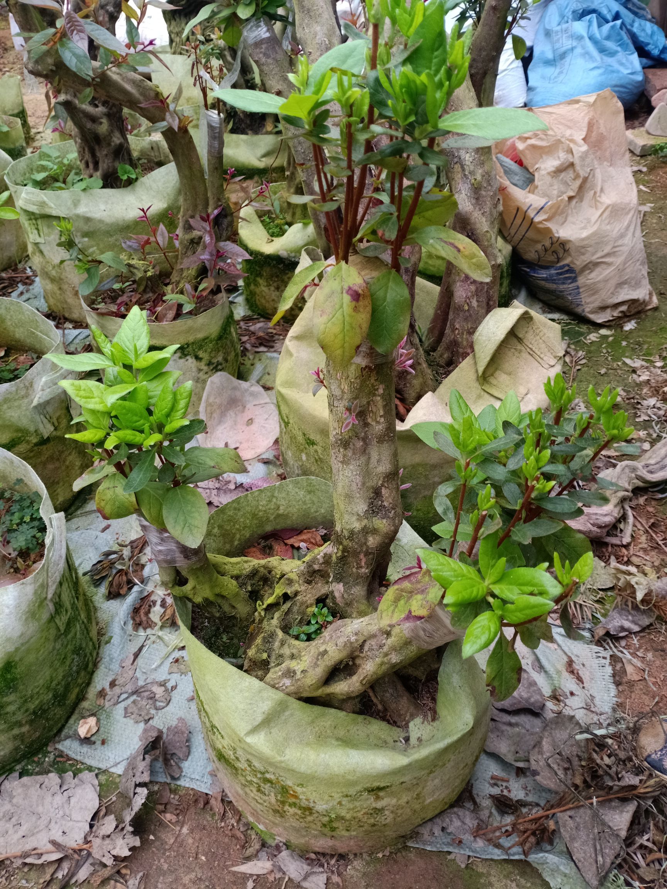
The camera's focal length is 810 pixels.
the fabric grow bag near (x=318, y=742) width, estimated ... 44 centimeters
estimated depth of the fabric grow bag near (x=318, y=742) ... 91 centimeters
